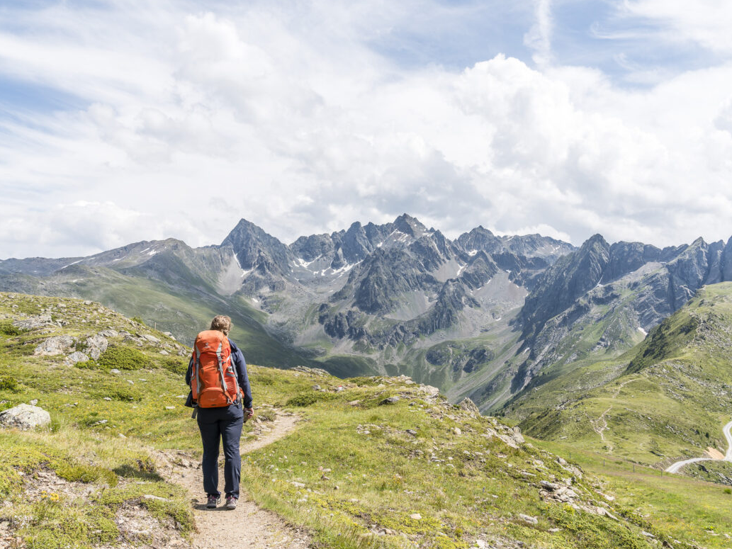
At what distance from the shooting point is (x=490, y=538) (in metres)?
13.5

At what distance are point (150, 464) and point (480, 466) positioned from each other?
16.7 m

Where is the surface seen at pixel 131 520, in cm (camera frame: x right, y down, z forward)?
(-533, 564, 932)

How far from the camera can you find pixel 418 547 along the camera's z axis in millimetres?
11036

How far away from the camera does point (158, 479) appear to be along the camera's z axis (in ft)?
44.1

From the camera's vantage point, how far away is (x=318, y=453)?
71.6ft

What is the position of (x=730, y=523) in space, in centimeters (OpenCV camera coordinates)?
(2610, 1787, 2780)

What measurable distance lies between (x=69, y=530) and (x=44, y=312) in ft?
216

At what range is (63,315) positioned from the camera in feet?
184

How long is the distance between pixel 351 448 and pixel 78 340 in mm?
32488

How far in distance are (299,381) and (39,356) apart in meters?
29.1

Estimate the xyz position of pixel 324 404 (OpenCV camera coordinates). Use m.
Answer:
(-3.79, 12.17, 37.21)

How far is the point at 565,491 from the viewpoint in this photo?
20.4m

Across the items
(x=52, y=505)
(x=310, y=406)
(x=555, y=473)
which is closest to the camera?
(x=52, y=505)

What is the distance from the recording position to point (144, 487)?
11619mm

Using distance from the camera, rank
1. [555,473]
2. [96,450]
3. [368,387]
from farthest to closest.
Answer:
1. [368,387]
2. [555,473]
3. [96,450]

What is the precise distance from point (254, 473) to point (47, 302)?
68973 millimetres

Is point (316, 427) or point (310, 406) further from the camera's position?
point (310, 406)

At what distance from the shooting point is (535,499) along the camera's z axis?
726 inches

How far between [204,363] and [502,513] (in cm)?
1349

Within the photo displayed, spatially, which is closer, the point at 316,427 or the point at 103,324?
the point at 316,427

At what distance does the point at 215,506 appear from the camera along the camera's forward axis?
11.9 meters
